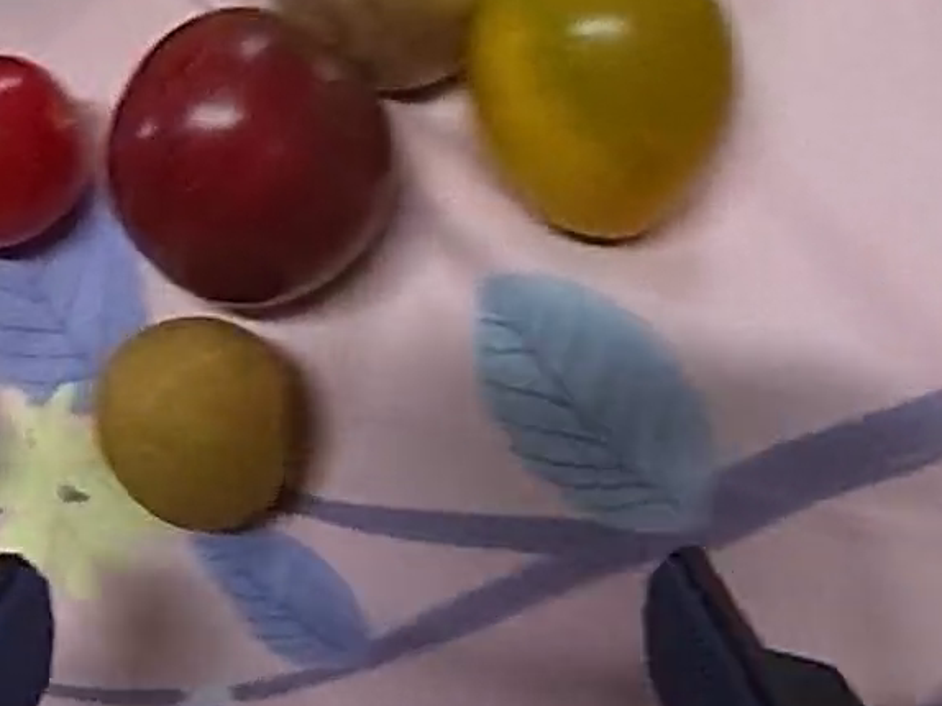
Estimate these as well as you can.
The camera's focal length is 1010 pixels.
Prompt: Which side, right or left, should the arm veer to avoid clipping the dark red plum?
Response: right

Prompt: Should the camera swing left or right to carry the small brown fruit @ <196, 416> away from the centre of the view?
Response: right

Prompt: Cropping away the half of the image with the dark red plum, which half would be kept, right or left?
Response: right

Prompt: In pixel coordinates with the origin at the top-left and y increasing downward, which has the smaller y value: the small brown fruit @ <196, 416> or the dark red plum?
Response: the dark red plum

